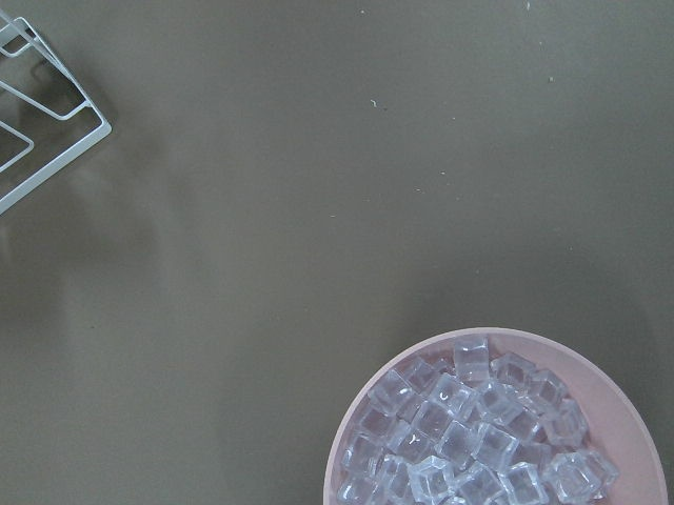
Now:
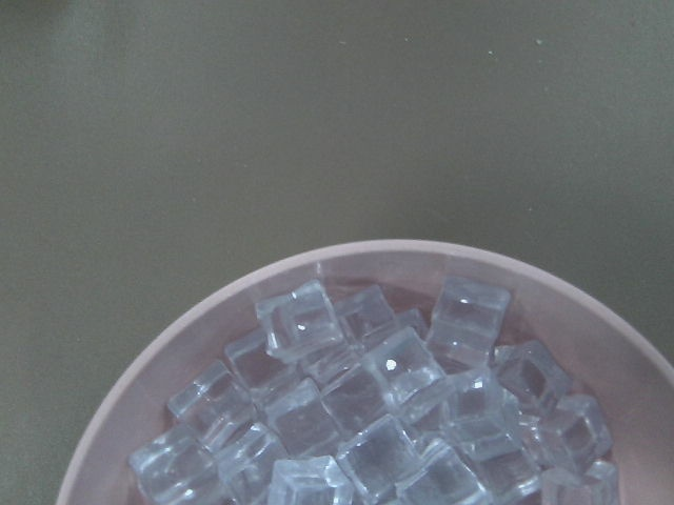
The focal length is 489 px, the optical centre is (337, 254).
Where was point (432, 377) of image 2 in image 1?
[467, 393]
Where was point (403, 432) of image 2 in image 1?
[464, 427]
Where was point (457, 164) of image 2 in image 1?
[426, 261]
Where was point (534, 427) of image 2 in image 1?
[527, 396]
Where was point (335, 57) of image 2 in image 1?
[331, 226]
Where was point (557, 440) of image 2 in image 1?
[539, 398]
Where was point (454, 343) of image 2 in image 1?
[470, 373]
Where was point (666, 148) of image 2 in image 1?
[537, 206]
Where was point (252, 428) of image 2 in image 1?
[384, 460]
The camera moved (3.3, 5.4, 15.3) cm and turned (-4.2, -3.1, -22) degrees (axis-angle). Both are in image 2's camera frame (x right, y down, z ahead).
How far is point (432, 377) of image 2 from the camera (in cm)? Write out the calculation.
Same point in image 1: (467, 393)
Lens distortion: small
Without the rotation = (467, 393) rotated by (4.2, 3.1, 22) degrees = (437, 400)
Disparity in y = 400 - 377 = 23 px
Pixels from centre = 400 - 254 = 146 px
Depth = (focal length * move down - pixels from centre * move ahead) / disparity = (489 * 5.4 - 146 * 15.3) / 23 = (2640.6 - 2233.8) / 23 = 406.8 / 23 = 17.7 cm
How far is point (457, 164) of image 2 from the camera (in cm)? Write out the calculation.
Same point in image 1: (426, 261)
Lens distortion: small
Without the rotation = (426, 261) rotated by (4.2, 3.1, 22) degrees = (450, 264)
Disparity in y = 264 - 164 = 100 px
Pixels from centre = 264 - 254 = 10 px
Depth = (focal length * move down - pixels from centre * move ahead) / disparity = (489 * 5.4 - 10 * 15.3) / 100 = (2640.6 - 153) / 100 = 2487.6 / 100 = 24.9 cm
